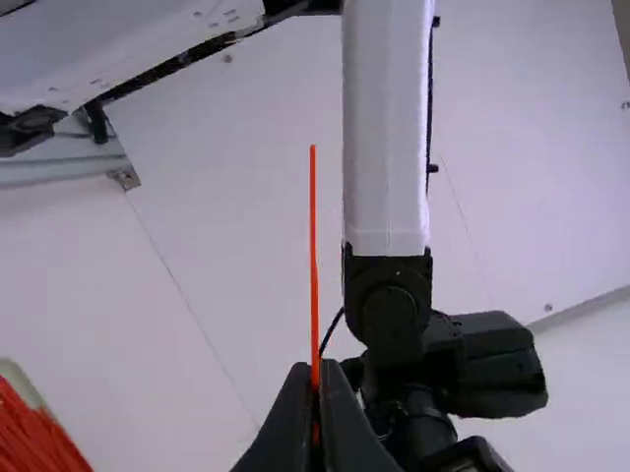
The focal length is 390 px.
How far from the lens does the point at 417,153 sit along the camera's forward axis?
23.9 cm

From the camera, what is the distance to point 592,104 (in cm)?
73.9

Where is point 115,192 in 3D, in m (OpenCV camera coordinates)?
(-0.379, -0.091, 0.724)

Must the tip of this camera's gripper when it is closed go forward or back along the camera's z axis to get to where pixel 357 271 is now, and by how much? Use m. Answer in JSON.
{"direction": "forward", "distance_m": 0.152}

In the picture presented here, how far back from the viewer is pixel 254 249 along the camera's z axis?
2.612ft

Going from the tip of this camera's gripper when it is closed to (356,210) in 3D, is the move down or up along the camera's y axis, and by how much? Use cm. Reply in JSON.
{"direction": "up", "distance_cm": 5.4}

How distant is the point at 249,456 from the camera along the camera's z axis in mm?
55

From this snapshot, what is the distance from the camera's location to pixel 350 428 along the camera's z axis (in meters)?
0.062

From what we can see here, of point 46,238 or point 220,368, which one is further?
point 220,368

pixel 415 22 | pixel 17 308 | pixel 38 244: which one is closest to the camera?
pixel 415 22

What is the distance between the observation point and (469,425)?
71.7cm

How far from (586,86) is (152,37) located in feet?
2.646

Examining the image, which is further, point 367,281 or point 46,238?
point 46,238

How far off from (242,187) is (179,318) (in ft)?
0.947

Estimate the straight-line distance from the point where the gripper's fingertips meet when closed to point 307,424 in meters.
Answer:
0.031

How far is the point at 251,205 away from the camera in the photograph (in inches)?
30.48

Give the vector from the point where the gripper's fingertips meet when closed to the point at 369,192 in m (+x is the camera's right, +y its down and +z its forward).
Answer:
(0.033, -0.065, 0.149)

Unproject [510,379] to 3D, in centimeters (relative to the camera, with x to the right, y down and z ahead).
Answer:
(13.3, 9.5, 26.2)

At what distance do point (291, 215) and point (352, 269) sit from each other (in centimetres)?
54.4

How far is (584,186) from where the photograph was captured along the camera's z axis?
775 mm

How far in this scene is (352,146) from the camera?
24.3 cm

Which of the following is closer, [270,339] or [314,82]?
[314,82]

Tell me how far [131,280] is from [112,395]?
0.686ft

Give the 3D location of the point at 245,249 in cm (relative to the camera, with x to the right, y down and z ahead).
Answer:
(-14.5, 1.8, 79.6)

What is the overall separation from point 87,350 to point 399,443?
0.447 metres

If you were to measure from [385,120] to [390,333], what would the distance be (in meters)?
0.135

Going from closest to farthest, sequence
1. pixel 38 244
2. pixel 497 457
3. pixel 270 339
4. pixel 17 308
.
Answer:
1. pixel 497 457
2. pixel 17 308
3. pixel 38 244
4. pixel 270 339
